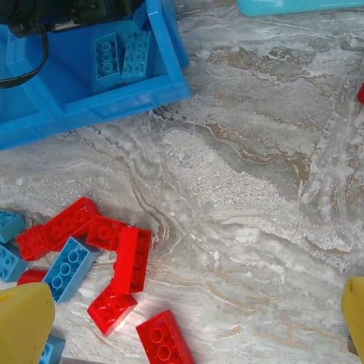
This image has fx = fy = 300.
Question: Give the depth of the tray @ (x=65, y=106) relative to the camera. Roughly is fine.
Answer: The tray @ (x=65, y=106) sits about 0.34 m away.

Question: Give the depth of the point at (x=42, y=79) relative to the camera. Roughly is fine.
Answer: The point at (x=42, y=79) sits about 0.31 m away.

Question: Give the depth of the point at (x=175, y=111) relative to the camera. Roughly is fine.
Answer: The point at (x=175, y=111) sits about 0.36 m away.

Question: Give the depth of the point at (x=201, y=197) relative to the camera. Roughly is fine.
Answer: The point at (x=201, y=197) sits about 0.32 m away.

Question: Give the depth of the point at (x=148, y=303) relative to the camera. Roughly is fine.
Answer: The point at (x=148, y=303) sits about 0.31 m away.

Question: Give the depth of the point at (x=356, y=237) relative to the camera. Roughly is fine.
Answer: The point at (x=356, y=237) sits about 0.26 m away.

